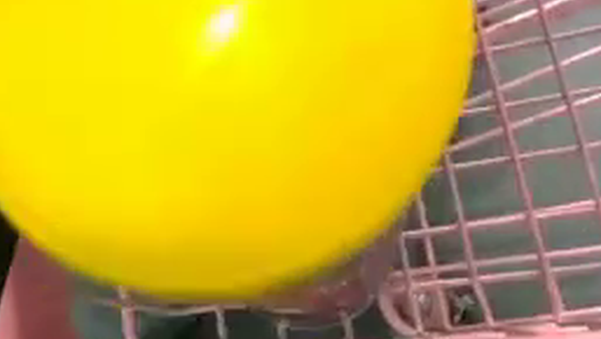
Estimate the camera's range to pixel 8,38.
It's 3.4 inches away.
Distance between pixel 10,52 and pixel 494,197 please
About 30.5 inches.
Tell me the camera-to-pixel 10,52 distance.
Roughly 3.4 inches from the viewpoint.
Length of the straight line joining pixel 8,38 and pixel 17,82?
Close to 0.2 inches.
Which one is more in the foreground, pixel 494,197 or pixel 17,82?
pixel 17,82
